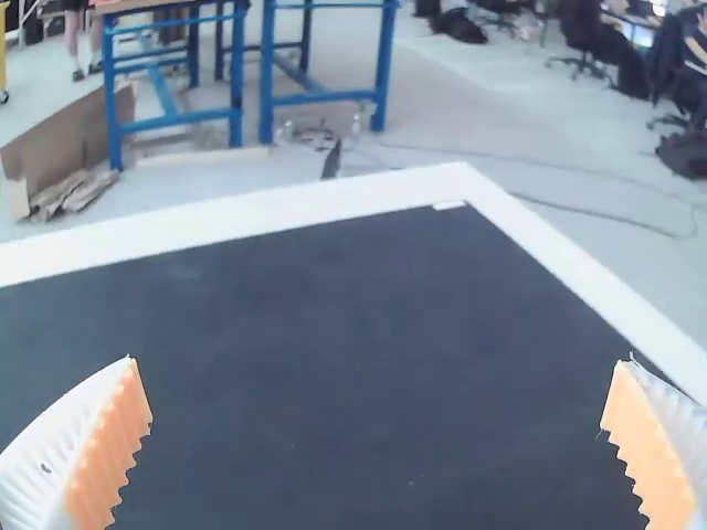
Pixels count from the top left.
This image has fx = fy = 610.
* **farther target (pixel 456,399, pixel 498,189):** Pixel 498,189.
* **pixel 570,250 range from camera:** 39.6 inches.
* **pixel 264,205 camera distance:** 40.8 inches.
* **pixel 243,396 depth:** 25.9 inches.
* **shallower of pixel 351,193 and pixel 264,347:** Pixel 264,347.
